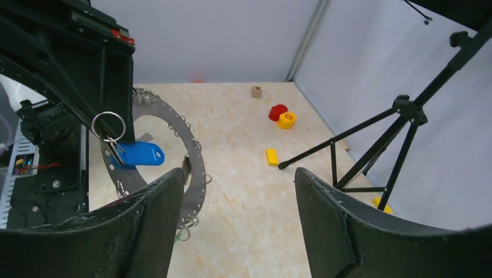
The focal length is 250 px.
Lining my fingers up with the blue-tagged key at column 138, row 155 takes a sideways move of 8.4 centimetres to the left.
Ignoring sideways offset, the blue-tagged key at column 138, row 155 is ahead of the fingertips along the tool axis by 4.2 centimetres.
